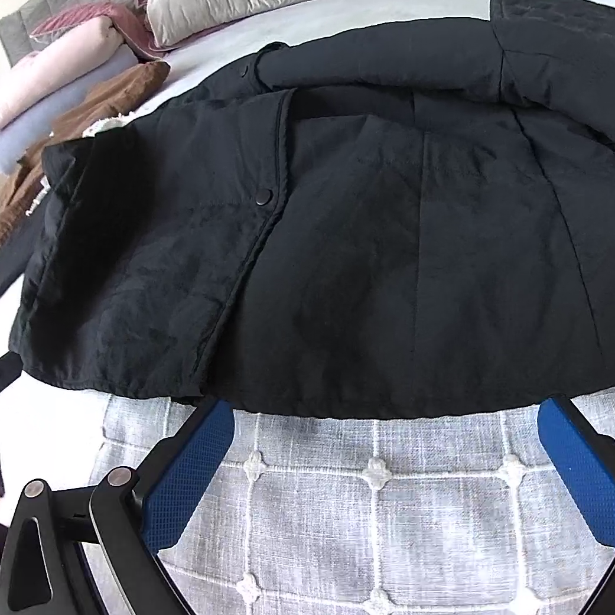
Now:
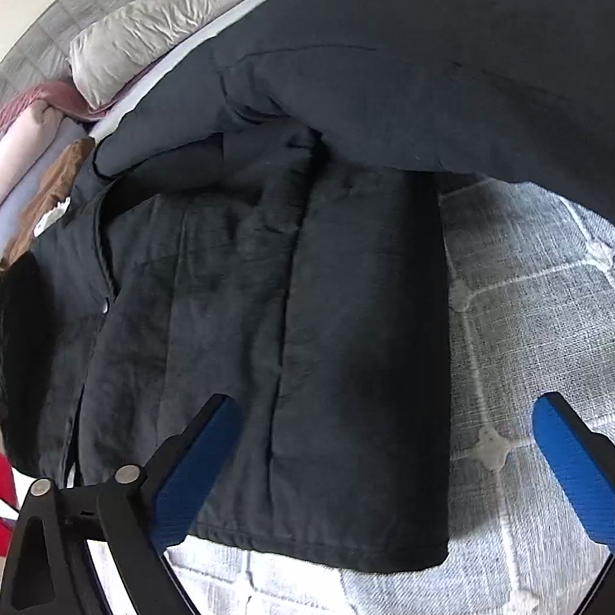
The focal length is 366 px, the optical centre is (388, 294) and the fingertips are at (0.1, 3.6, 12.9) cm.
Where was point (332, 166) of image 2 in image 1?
[548, 153]
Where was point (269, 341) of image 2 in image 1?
[564, 241]
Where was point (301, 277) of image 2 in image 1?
[575, 210]
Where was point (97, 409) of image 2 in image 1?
[308, 281]
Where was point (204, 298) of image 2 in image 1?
[471, 204]
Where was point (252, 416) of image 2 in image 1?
[561, 287]
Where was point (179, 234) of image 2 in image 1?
[422, 151]
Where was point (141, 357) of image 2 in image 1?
[385, 238]
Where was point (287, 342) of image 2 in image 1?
[577, 244]
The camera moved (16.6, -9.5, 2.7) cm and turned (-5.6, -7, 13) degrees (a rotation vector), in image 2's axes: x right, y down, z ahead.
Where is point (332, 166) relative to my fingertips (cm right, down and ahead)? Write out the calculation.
In image 1: (548, 153)
Lens distortion: too large to triangulate
Depth by eye ~ 20.7 cm
Right of the camera ~ -3.4 cm
Down from the camera ~ -7.7 cm
From the fingertips = (right, down, depth) - fingertips = (-3.4, -7.7, 20.7) - (0.1, 3.6, 12.9) = (-3.5, -11.3, 7.8) cm
Would closing now pinch that exact spot? no
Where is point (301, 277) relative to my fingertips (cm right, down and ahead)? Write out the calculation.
In image 1: (575, 210)
Lens distortion: too large to triangulate
Depth by eye ~ 16.1 cm
Right of the camera = (x - centre x) * depth / focal length = (301 - 388) * 16.1 / 366 = -3.8 cm
Down from the camera = (y - centre y) * depth / focal length = (277 - 294) * 16.1 / 366 = -0.7 cm
From the fingertips = (right, down, depth) - fingertips = (-3.8, -0.7, 16.1) - (0.1, 3.6, 12.9) = (-3.9, -4.3, 3.2) cm
Would closing now pinch that exact spot? no
